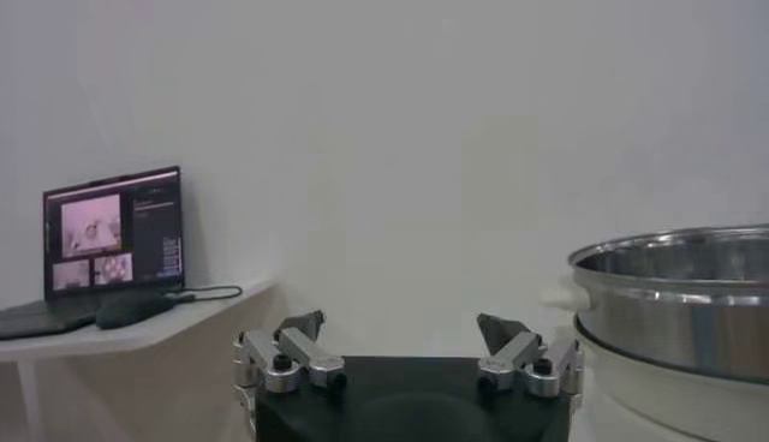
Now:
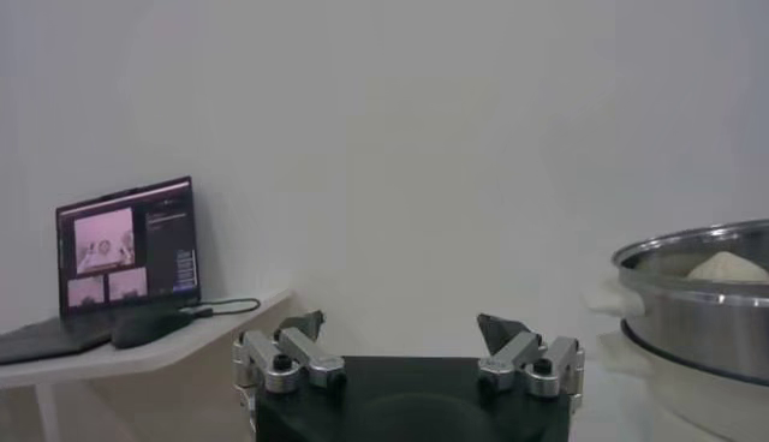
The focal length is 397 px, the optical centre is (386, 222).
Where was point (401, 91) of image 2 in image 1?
[387, 91]
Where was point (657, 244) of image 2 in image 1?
[611, 247]
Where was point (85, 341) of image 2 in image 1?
[69, 322]
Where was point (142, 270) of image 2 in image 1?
[127, 256]
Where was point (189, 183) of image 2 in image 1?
[177, 172]
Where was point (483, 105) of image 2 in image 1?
[465, 108]
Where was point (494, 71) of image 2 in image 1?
[476, 76]
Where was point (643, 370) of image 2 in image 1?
[590, 361]
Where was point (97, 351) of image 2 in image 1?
[81, 331]
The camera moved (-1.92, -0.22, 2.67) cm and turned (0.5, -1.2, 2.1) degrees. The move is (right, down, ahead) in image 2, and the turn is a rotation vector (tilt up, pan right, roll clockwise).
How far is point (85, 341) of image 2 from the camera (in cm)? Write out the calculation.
Match in image 1: (69, 322)
Lens distortion: small
Without the rotation = (69, 322) rotated by (-0.5, 1.2, -2.1) degrees = (86, 335)
Parallax in y = 335 - 341 = -6 px, too small to triangulate
Depth ≈ 56.2 cm
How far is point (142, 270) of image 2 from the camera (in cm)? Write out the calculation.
Match in image 1: (127, 256)
Lens distortion: small
Without the rotation = (127, 256) rotated by (-0.5, 1.2, -2.1) degrees = (140, 268)
Parallax in x = 140 - 142 = -2 px, too small to triangulate
Depth ≈ 84.1 cm
